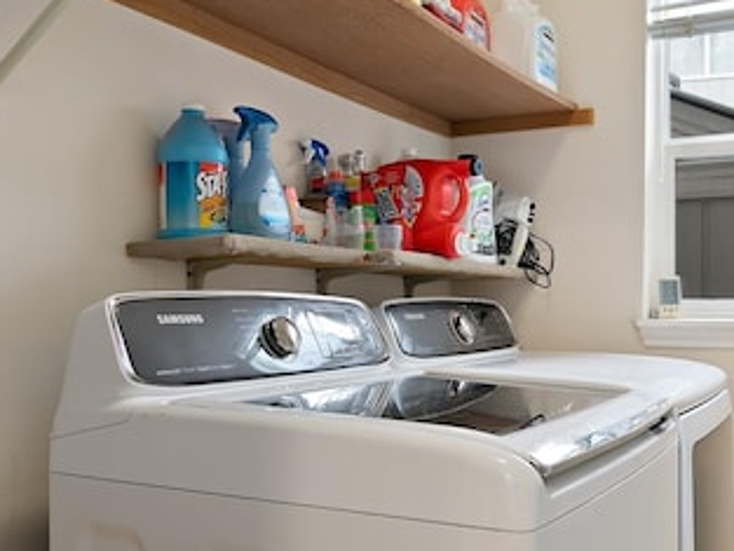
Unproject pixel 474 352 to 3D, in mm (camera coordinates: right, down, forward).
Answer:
(264, 189, 1904)

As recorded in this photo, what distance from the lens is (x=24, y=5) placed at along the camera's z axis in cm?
132

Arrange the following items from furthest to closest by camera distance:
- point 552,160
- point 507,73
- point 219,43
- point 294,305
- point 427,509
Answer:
point 552,160 > point 507,73 > point 219,43 > point 294,305 > point 427,509

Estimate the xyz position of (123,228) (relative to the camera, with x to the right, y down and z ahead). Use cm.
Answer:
(-43, -8, 147)

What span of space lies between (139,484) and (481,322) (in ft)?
3.91

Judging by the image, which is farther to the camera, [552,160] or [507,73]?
[552,160]

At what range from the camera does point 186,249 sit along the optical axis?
4.65 feet

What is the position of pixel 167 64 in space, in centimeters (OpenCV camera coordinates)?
(-37, -39, 156)

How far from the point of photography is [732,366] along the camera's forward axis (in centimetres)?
208

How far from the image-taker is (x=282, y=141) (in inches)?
72.8

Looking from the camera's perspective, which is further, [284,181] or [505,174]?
[505,174]

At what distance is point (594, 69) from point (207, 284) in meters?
1.38

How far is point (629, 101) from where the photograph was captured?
2286 mm

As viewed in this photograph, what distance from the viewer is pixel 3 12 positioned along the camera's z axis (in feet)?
4.22

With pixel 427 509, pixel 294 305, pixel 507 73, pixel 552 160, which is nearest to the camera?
pixel 427 509

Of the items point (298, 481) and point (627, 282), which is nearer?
point (298, 481)

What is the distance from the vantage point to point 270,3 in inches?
61.5

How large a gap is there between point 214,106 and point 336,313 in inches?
20.0

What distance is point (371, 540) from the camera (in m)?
0.83

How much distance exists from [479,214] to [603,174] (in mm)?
493

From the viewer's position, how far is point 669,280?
2.25 m

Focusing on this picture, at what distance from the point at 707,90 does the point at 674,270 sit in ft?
1.78

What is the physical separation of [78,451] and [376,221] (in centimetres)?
98
